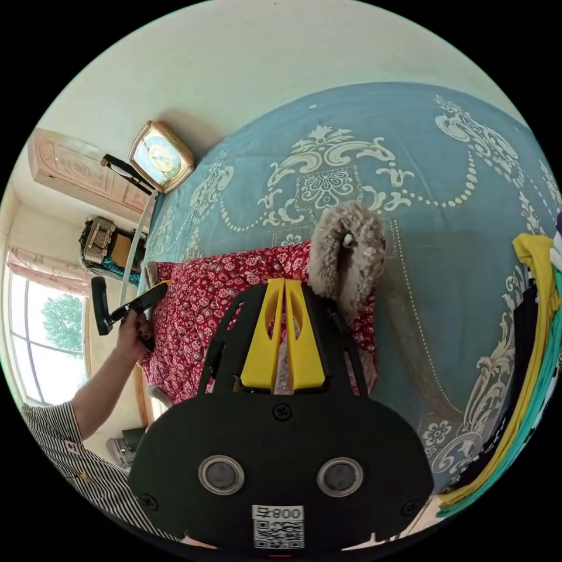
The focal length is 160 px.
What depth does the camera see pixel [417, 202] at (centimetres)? 14.7 centimetres
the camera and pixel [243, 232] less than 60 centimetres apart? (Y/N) Y
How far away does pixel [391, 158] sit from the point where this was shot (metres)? 0.169 metres
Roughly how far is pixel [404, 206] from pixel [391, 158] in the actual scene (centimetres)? 9.5 centimetres
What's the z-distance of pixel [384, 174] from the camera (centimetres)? 17.4 centimetres
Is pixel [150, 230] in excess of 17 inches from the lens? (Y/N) Y
